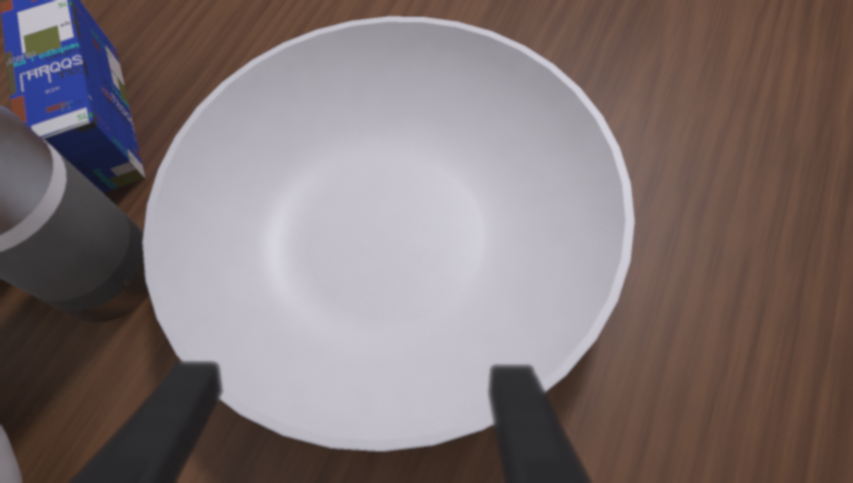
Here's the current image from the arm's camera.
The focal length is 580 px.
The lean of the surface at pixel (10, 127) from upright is 20°.
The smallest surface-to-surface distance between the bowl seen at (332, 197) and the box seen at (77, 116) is 3.3 centimetres.
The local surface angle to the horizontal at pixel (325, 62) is 51°.
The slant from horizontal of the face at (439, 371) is 35°.
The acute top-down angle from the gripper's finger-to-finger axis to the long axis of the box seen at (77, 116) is 67°.
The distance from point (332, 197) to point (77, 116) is 10.5 centimetres.
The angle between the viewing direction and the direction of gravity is 26°.
